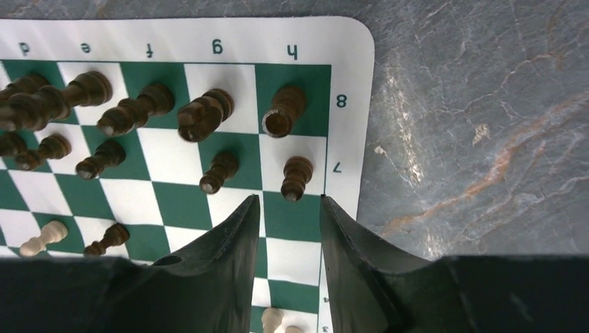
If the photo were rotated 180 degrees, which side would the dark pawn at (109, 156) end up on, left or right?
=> right
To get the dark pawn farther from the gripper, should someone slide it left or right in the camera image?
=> left
